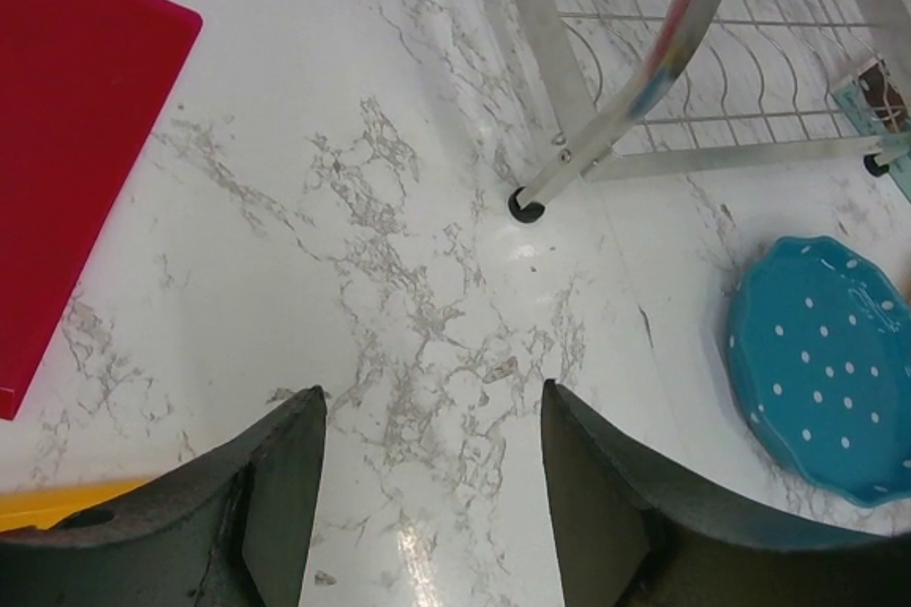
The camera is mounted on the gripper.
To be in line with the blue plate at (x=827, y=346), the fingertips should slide 28.9 centimetres to the right.
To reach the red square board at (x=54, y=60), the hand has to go left.
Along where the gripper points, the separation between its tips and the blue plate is 19.4 centimetres.
